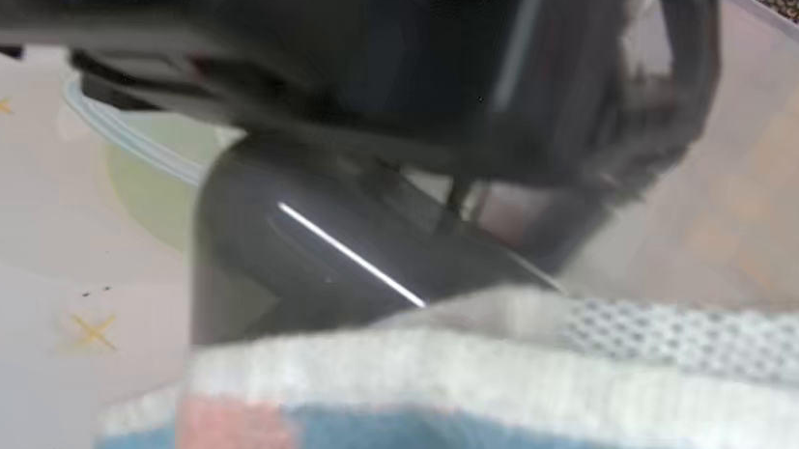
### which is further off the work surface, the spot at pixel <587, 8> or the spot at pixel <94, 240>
The spot at pixel <587, 8>

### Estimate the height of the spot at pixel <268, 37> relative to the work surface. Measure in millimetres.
303 mm

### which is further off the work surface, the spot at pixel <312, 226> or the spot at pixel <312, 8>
The spot at pixel <312, 8>

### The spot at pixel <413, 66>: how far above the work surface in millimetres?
300 mm

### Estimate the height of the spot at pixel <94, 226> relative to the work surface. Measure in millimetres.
0 mm

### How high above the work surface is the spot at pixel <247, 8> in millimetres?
305 mm

